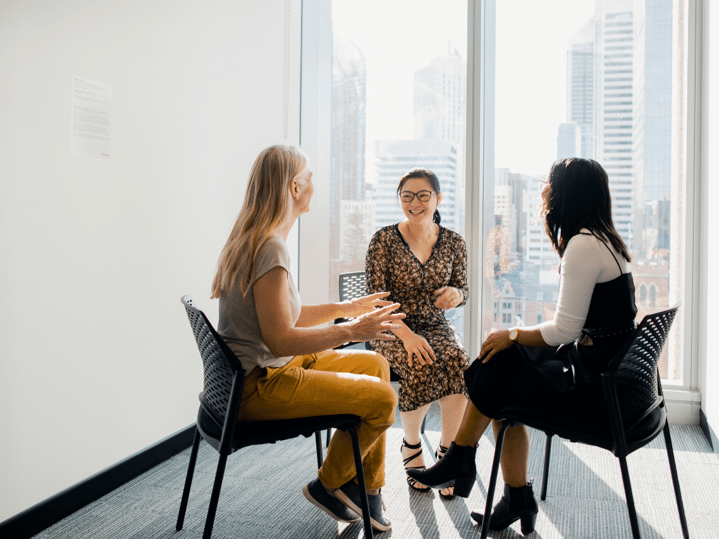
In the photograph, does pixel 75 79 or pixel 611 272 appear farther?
pixel 75 79

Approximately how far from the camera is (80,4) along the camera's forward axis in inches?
82.5

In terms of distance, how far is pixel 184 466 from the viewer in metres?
2.63

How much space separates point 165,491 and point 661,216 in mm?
3162

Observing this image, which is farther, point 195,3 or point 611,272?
point 195,3

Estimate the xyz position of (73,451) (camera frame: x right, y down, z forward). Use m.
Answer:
(-1.11, 0.71, 2.14)

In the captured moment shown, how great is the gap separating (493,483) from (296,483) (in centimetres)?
108

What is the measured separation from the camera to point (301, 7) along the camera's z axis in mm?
3931

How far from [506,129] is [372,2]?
1321mm

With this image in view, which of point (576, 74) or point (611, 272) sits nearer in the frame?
point (611, 272)

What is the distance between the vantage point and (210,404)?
1.76 meters

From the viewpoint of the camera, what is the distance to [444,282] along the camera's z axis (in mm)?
2671

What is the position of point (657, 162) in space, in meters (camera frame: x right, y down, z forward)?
(1.84, -0.66, 3.40)

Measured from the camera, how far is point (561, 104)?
3.52m

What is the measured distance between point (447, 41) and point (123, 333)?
277 centimetres

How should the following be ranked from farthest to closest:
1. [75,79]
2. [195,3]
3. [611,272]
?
[195,3]
[75,79]
[611,272]

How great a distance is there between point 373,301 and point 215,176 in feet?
4.61

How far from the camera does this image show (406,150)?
3.80 meters

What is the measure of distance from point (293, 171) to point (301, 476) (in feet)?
4.81

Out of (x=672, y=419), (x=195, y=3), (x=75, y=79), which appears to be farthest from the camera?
(x=672, y=419)

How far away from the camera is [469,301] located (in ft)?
12.0

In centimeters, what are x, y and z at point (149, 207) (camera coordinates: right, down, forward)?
(-96, -28, 252)

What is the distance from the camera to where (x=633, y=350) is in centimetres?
158
